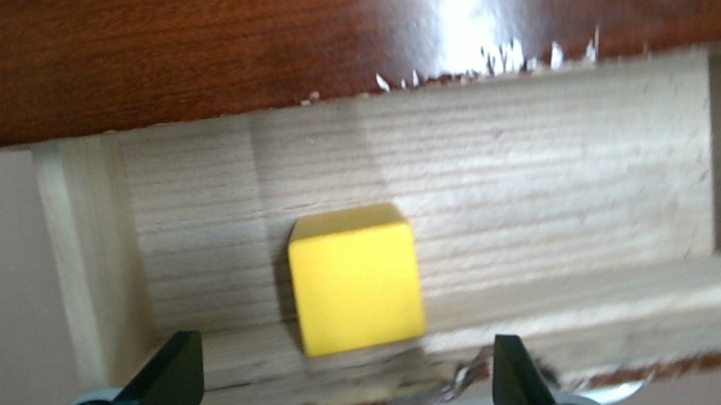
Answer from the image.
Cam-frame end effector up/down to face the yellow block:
up
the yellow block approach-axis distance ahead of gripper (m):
0.037
